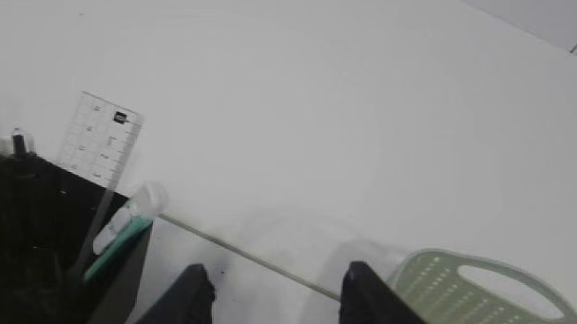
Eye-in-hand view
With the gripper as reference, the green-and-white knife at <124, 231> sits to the left.
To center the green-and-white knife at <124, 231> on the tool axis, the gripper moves 6.8 cm to the left and 3.9 cm down.
